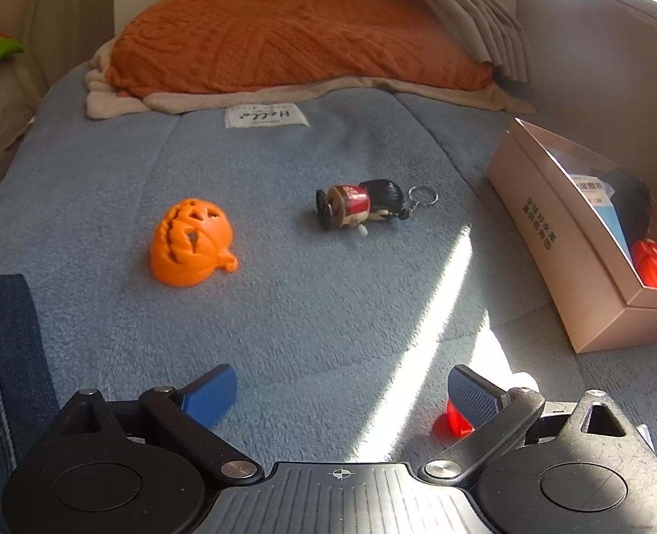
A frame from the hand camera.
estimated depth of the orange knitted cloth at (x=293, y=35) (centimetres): 39
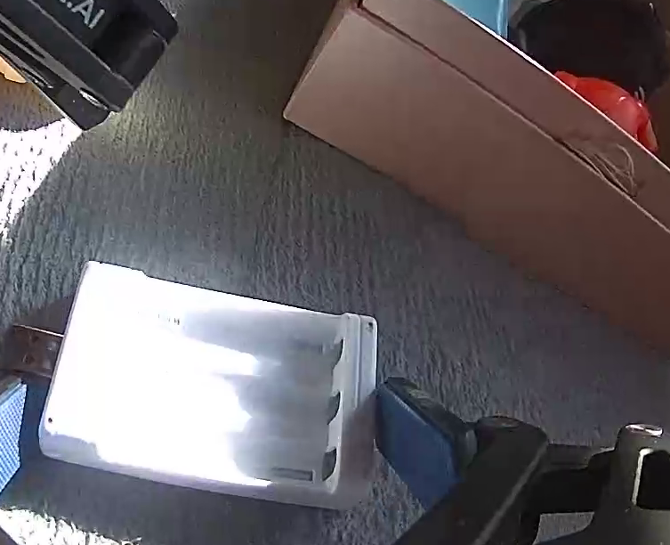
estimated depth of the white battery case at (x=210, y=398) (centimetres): 13
